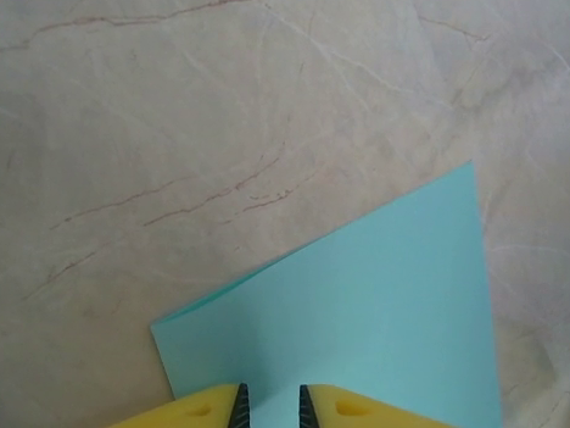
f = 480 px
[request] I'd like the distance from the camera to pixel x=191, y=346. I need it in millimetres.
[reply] 86 mm
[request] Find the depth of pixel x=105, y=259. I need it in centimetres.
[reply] 8 cm
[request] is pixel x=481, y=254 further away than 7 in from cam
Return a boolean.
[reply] false
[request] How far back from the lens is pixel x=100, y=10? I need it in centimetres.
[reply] 7 cm
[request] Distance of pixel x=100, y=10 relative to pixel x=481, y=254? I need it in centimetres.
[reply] 11 cm
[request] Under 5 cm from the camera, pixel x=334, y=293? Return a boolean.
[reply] false
